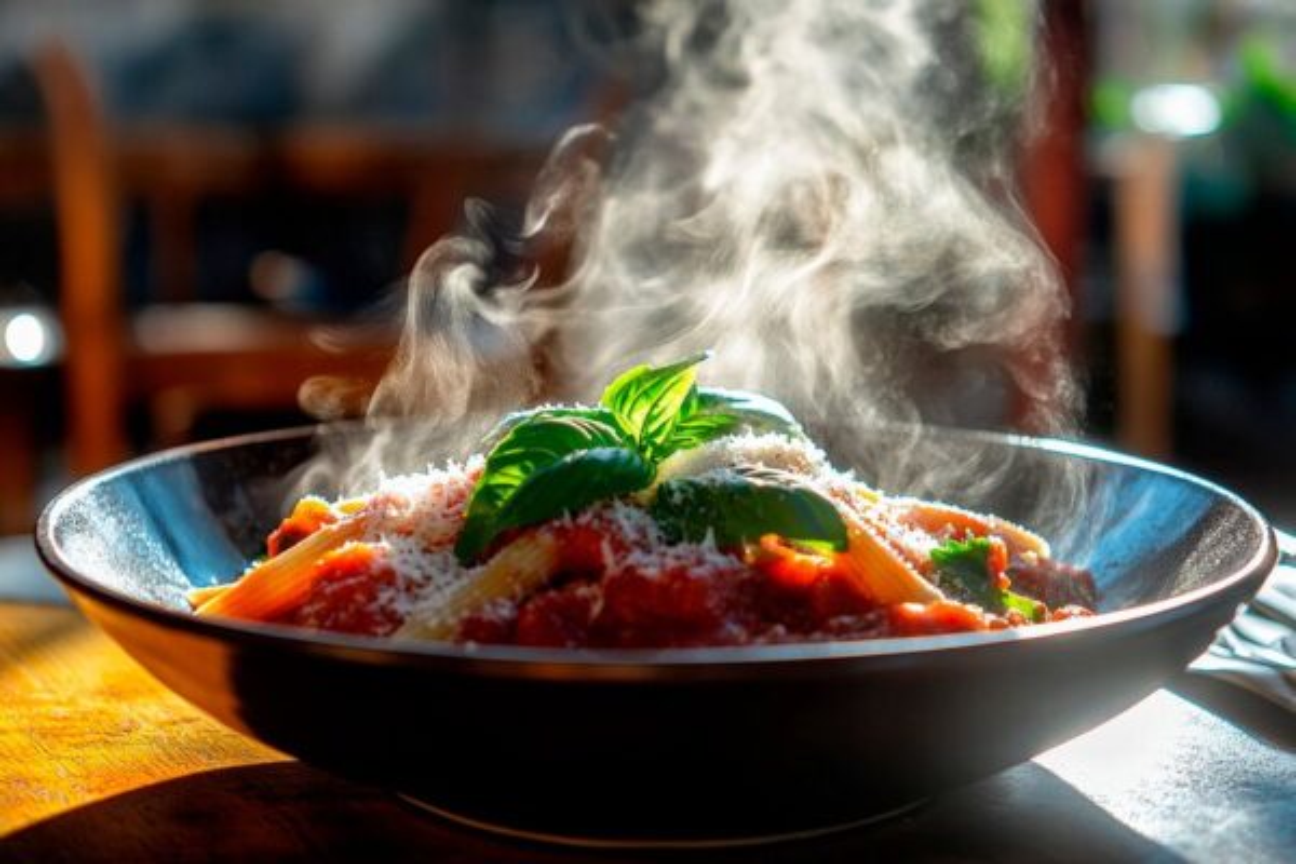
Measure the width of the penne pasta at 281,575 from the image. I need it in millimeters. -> Close to 12 millimeters.
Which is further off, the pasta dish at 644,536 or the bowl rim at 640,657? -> I'd go with the pasta dish.
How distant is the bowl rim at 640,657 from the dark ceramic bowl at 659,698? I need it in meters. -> It's about 0.008 meters.
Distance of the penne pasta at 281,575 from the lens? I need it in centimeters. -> The penne pasta at 281,575 sits about 57.7 centimeters away.
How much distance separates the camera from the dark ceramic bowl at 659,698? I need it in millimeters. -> Close to 454 millimeters.
